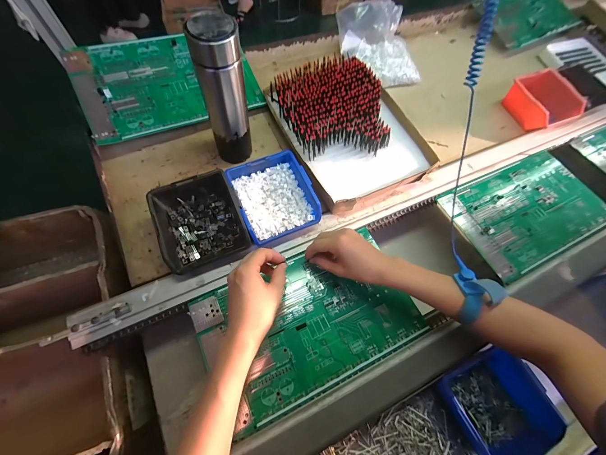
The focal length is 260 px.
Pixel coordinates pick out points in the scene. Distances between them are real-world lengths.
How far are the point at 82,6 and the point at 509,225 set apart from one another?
2.387m

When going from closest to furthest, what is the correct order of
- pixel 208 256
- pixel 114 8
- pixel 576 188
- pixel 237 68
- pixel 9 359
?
1. pixel 237 68
2. pixel 208 256
3. pixel 9 359
4. pixel 576 188
5. pixel 114 8

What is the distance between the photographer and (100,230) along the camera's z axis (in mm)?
463

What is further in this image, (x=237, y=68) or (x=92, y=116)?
(x=92, y=116)

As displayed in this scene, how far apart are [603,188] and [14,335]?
1.106m

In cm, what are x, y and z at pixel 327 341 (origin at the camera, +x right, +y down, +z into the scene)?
(3.5, 16.2, 37.5)

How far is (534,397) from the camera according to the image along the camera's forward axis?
363 millimetres

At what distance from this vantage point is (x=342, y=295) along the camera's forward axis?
1.329 feet

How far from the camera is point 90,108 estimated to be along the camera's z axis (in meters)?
0.435

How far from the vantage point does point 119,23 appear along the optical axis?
1622 mm

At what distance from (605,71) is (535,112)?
15.36 inches

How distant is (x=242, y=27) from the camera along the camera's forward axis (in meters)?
1.932

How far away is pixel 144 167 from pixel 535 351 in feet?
2.052

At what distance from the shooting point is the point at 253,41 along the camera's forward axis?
2001 millimetres

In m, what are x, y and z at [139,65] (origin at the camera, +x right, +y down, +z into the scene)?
(-0.296, -0.292, 0.477)

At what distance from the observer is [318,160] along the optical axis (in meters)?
0.481

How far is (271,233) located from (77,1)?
84.96 inches

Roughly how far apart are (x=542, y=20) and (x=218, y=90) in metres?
0.949

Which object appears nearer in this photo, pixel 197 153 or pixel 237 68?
pixel 237 68

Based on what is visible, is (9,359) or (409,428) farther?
(9,359)

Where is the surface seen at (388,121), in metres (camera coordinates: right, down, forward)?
(0.171, -0.213, 0.530)

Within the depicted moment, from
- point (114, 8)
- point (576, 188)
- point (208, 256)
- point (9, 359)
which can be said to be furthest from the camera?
point (114, 8)

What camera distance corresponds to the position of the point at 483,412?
37.7 cm
